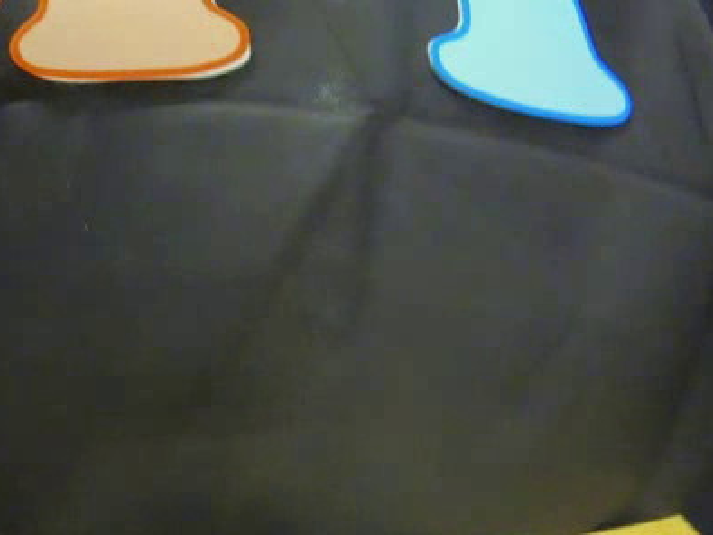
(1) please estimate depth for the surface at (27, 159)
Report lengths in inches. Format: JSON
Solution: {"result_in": 12.6}
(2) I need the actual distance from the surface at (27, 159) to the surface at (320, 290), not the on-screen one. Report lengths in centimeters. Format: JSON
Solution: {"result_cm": 19.7}
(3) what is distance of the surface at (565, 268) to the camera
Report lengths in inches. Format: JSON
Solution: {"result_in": 16.0}
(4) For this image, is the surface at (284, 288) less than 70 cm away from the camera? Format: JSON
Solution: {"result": true}
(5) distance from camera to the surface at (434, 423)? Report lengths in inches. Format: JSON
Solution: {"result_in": 15.6}
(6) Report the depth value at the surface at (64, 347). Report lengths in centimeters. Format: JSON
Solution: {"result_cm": 33.7}
